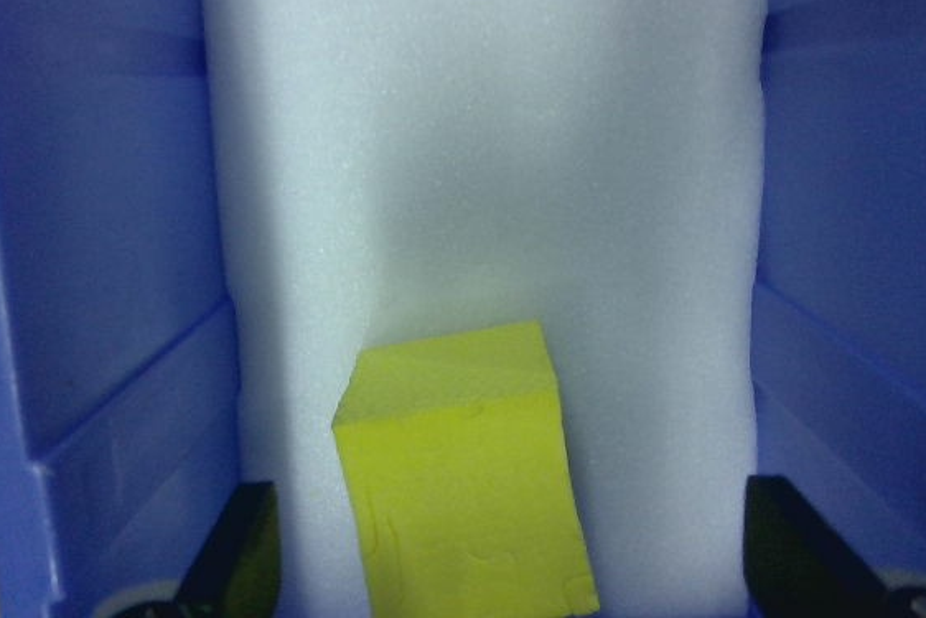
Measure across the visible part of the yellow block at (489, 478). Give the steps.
True size ≈ 5.4 cm
Opposite edges: (352, 505), (567, 464)
Size in pixels = √((567 - 352)² + (505 - 464)²) = 219 px
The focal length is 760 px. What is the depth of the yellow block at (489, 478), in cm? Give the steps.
Depth = focal length · true size / size in pixels = 760 · 5.4 / 219 = 18.7 cm
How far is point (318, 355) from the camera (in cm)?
24.0
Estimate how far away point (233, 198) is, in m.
0.233
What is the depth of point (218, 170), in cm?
23.2
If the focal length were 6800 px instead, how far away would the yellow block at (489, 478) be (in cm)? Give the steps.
Depth = focal length · true size / size in pixels = 6800 · 5.4 / 219 = 167.7 cm
